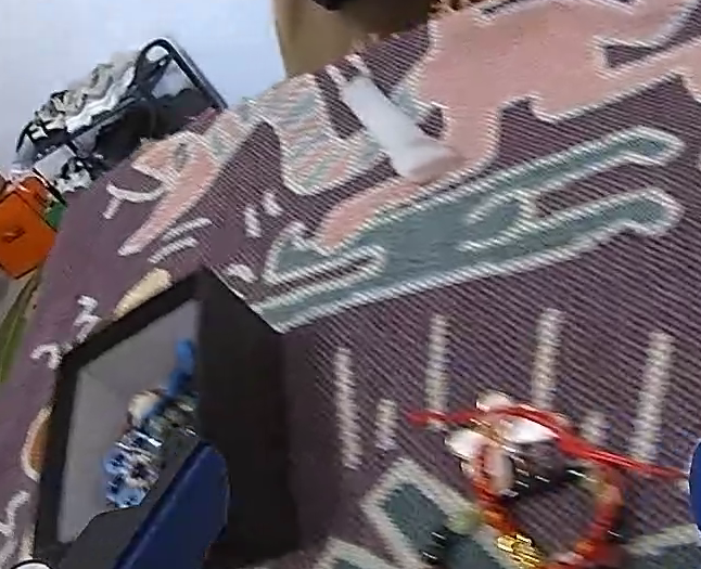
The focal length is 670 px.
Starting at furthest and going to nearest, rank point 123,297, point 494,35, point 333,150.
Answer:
point 123,297 > point 333,150 > point 494,35

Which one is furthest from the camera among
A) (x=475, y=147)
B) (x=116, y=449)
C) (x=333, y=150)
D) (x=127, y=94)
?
(x=127, y=94)

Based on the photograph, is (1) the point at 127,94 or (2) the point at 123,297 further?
(1) the point at 127,94

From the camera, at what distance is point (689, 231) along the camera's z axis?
238 millimetres

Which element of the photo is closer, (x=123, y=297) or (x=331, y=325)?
(x=331, y=325)

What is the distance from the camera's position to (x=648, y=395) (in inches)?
8.36

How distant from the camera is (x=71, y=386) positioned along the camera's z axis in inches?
12.71

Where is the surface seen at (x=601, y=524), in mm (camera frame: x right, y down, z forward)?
(78, 78, 192)

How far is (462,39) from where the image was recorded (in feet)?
1.27

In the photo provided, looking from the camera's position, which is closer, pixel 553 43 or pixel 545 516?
pixel 545 516

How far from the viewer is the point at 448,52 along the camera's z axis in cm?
39.0

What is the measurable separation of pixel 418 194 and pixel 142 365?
0.17 metres

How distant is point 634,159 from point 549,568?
18.2 cm

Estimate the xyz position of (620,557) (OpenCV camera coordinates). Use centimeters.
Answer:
(8.2, 8.8, 18.5)

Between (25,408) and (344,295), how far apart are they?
10.66 inches

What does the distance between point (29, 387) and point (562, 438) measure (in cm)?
38.6

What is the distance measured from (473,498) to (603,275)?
10.2cm

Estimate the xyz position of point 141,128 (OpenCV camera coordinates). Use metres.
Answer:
(-0.638, -0.459, 1.904)

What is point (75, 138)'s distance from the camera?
6.210 ft

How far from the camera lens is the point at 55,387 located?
31.5cm

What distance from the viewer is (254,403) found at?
0.28 m

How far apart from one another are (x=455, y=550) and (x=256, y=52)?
6.109 ft

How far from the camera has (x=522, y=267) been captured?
0.911ft
